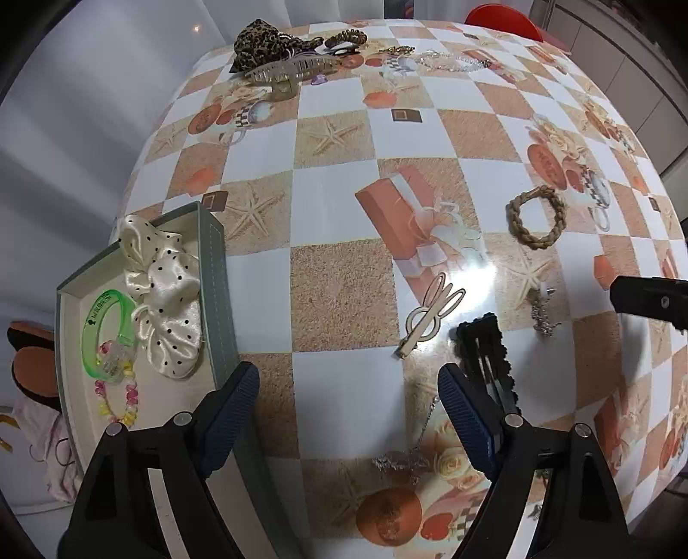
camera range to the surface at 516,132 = 17.7 centimetres
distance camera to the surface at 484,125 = 18.1 centimetres
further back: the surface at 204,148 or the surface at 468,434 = the surface at 204,148
